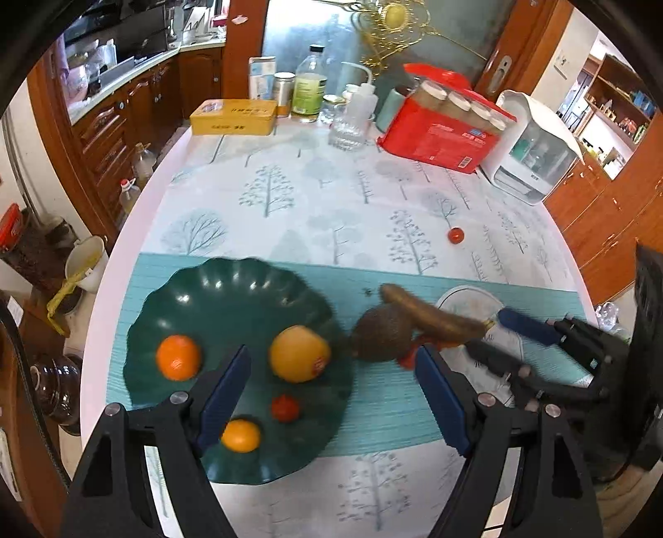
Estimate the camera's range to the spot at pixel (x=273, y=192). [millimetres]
I'd estimate 379 millimeters.
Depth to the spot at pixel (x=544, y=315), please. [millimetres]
The spot at pixel (x=544, y=315) sits about 385 millimeters away.
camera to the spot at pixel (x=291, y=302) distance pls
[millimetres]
The spot at pixel (x=291, y=302) sits about 279 millimeters away.
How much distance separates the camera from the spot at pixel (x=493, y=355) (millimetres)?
It's 131 millimeters away.
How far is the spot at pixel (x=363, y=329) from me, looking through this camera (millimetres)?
Around 250 millimeters.
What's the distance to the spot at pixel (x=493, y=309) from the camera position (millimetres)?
Roughly 359 millimeters from the viewpoint.
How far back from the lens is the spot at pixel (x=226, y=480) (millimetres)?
Close to 163 millimeters.
